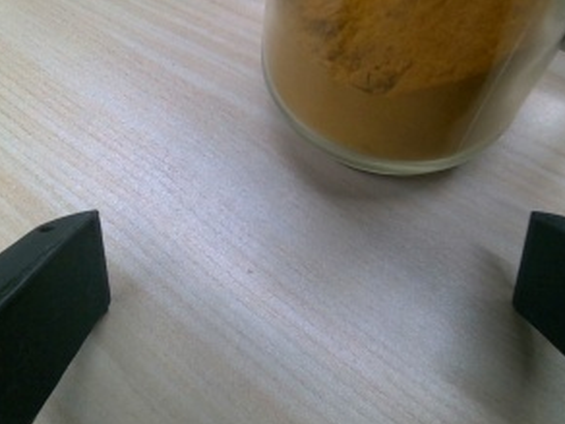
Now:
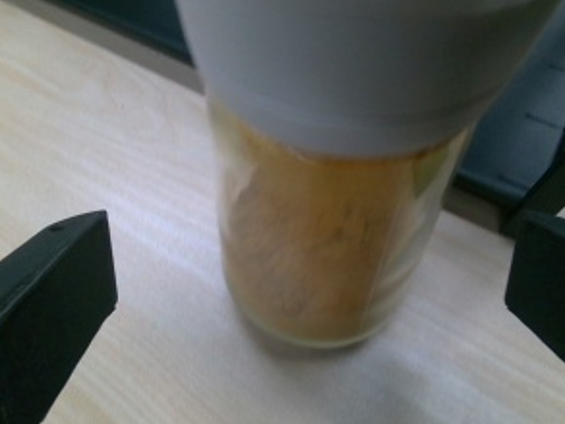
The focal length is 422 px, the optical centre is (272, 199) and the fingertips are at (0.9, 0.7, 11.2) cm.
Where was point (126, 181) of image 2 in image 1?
out of view
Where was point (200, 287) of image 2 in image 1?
[229, 112]
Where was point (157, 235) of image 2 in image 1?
[172, 53]
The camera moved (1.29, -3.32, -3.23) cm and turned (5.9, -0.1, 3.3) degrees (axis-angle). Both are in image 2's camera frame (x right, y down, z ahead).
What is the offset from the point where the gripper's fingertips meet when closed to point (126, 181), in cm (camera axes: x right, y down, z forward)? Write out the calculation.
In image 1: out of view, so can't triangulate
Depth by eye ~ 20.5 cm
Right of the camera = (x - centre x) * depth / focal length = (126 - 272) * 20.5 / 422 = -7.1 cm
Down from the camera = (y - centre y) * depth / focal length = (181 - 199) * 20.5 / 422 = -0.9 cm
Offset = (right, down, depth) - fingertips = (-7.1, -0.9, 20.5) - (0.9, 0.7, 11.2) = (-8.0, -1.6, 9.3) cm
If I closed now, would that point be between the fingertips? no
